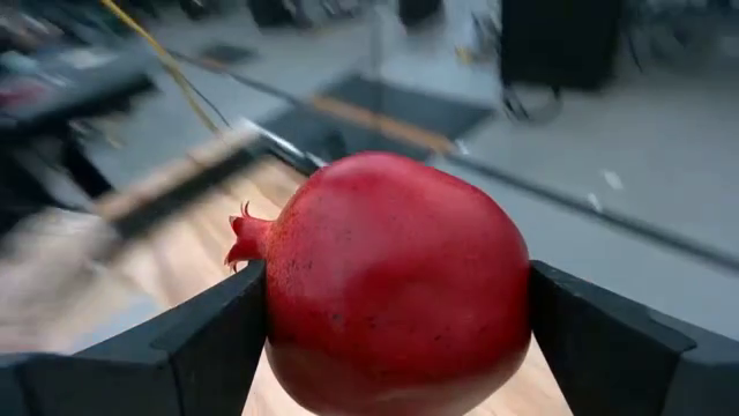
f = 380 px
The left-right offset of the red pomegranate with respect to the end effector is 5 mm to the left.
